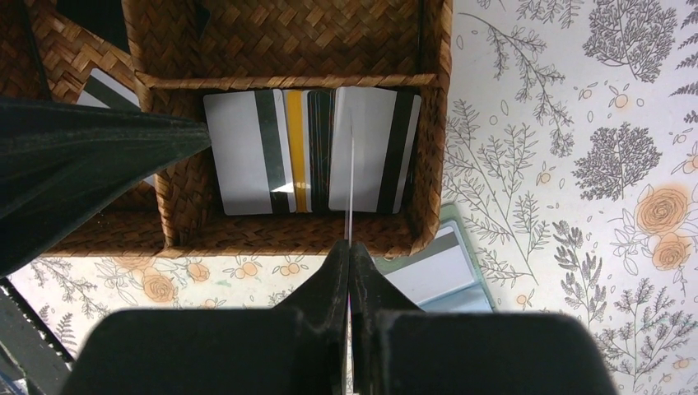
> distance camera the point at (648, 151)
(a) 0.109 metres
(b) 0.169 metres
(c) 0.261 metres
c
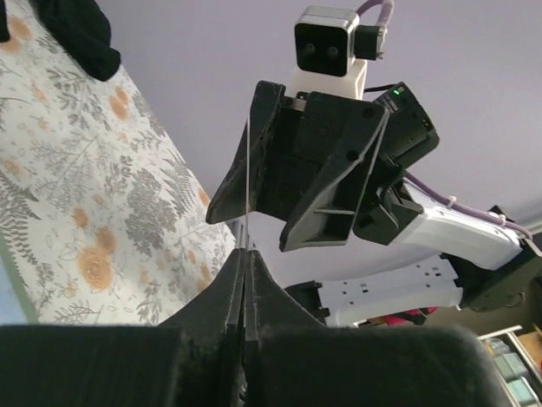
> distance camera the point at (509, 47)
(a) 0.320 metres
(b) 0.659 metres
b
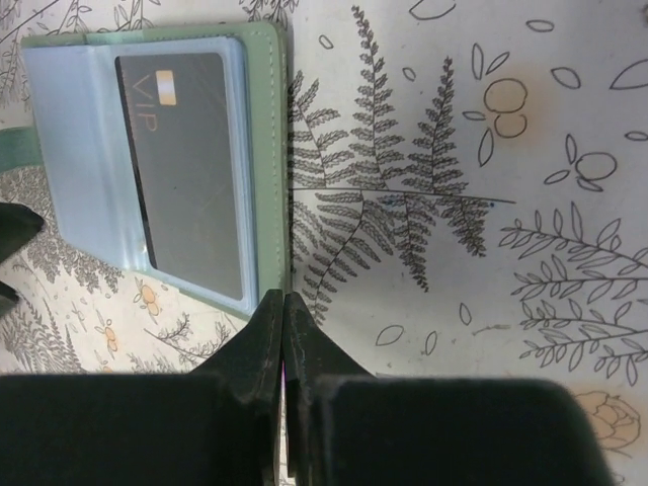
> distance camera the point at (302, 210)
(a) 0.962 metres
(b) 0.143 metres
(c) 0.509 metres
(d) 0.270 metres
b
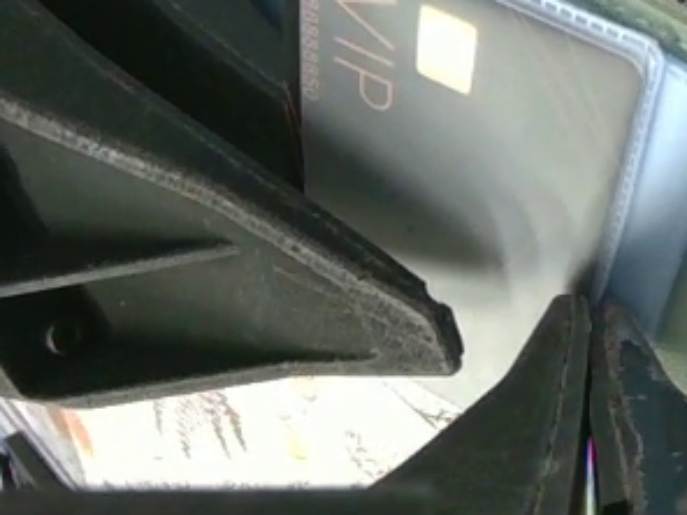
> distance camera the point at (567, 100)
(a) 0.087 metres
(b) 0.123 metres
b
